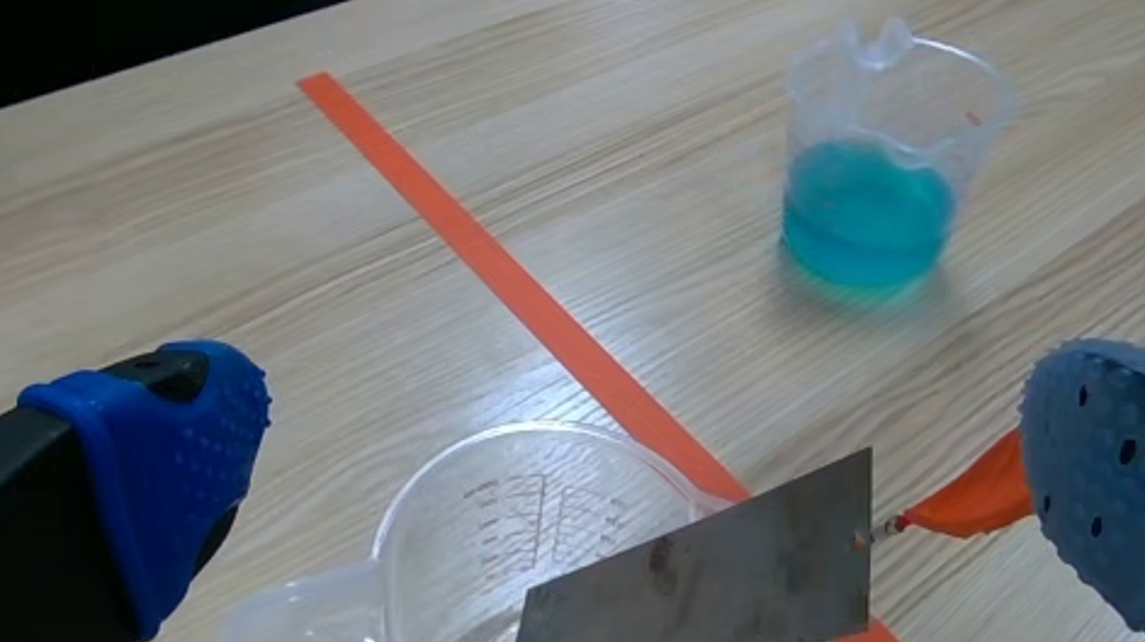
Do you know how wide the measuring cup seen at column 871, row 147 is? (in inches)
3 inches, roughly.
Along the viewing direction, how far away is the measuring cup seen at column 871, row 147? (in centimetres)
Estimated at 38 centimetres.
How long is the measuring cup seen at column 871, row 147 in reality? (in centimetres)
Approximately 12 centimetres.
